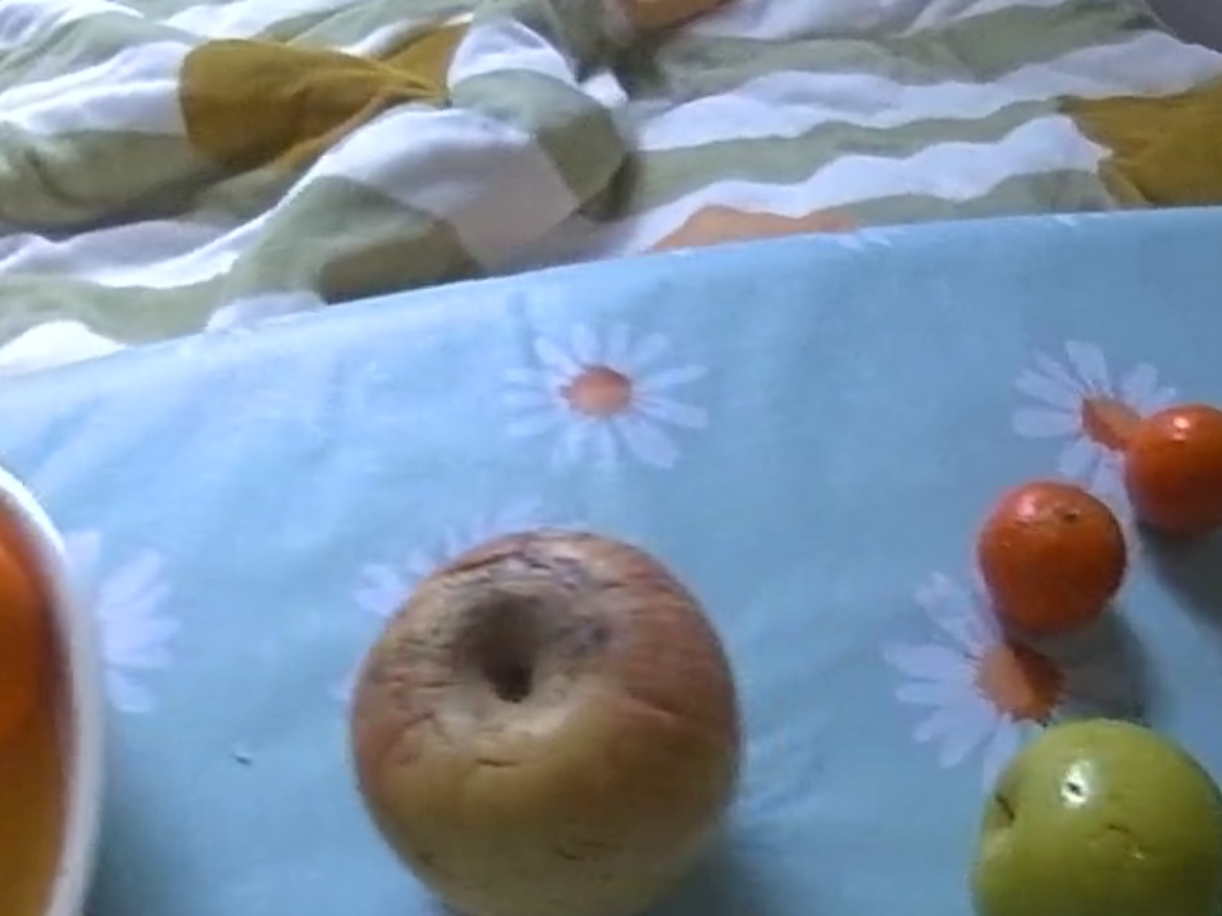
Q1. How wide is the big russet apple seen at (549, 714), so I know how far to open the claw (millimetres)? Digits only.
A1. 68

Q2. Say which is nearer to the lens: the big russet apple seen at (549, 714) or the flowered quilt seen at (152, 79).
A2. big russet apple

Q3. What's the range from the camera to the green fruit seen at (1112, 858) (millimetres)? Digits only.
A3. 199

